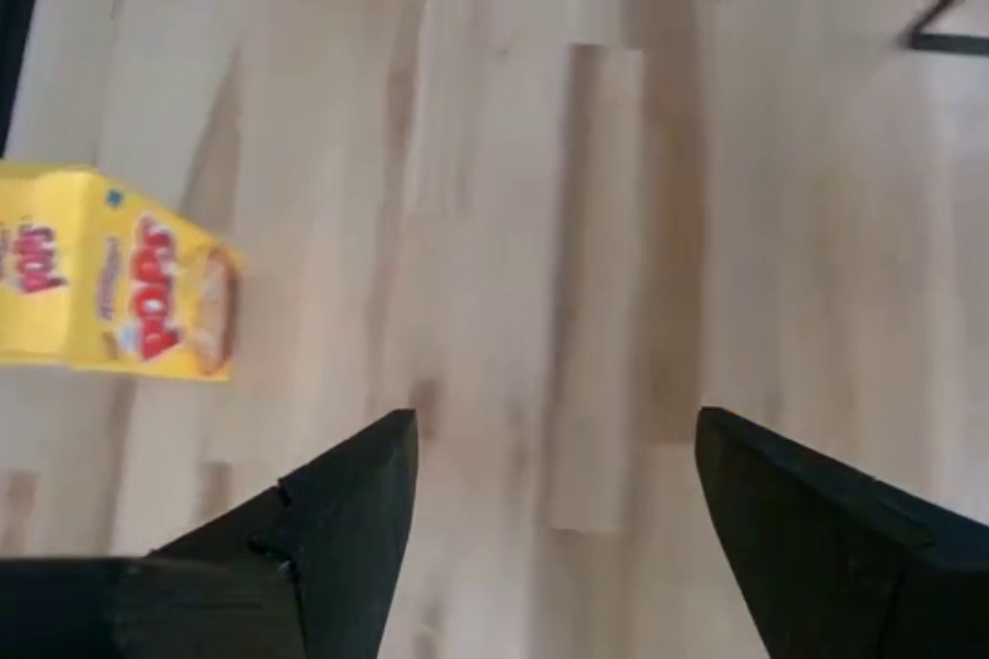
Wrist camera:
In the pointing direction, the distance still to close between the jaws and the yellow box at x=99, y=286 is 0.114 m.
The horizontal offset in the image from the tool tip to the yellow box at x=99, y=286 is 0.162 m to the left.
